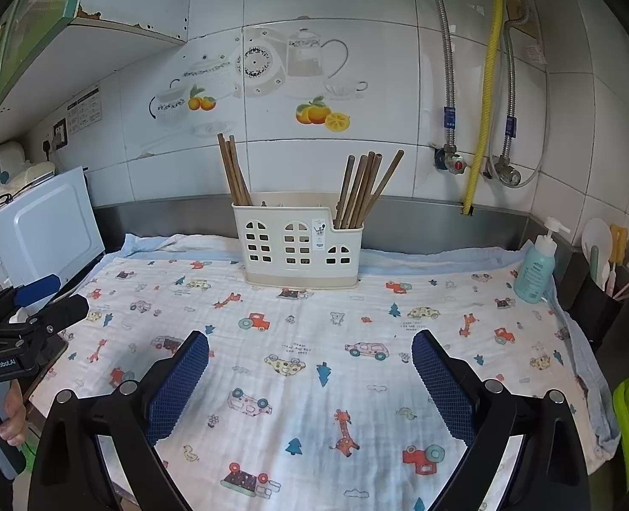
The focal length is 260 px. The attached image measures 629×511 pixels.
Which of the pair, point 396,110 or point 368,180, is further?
point 396,110

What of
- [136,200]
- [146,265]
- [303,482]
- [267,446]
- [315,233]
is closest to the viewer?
[303,482]

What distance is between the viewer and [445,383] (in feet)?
0.250

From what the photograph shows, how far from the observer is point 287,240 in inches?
15.20

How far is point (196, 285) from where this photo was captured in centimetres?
43.2

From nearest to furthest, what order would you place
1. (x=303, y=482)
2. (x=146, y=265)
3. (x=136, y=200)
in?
1. (x=303, y=482)
2. (x=146, y=265)
3. (x=136, y=200)

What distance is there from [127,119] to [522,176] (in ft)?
3.022

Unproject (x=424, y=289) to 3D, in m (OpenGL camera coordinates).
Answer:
(0.189, -0.058, -0.418)

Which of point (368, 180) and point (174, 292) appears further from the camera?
point (174, 292)

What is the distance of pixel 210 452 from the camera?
190 millimetres

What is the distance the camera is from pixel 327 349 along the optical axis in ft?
1.034

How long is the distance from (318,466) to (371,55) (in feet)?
1.965

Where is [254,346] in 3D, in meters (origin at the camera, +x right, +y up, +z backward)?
(-0.078, -0.119, -0.321)

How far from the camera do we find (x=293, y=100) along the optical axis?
424 mm

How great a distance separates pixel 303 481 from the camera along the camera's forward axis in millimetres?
172

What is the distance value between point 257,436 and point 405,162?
1.640 ft

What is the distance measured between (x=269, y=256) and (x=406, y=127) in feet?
1.137

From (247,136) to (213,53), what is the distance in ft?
0.658

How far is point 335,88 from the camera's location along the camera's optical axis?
1.333ft

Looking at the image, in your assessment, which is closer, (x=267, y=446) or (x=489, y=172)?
(x=267, y=446)

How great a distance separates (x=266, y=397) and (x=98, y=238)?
609 mm

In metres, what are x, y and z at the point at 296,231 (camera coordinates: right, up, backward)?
(-0.026, 0.034, -0.376)

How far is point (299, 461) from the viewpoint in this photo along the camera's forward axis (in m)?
0.190
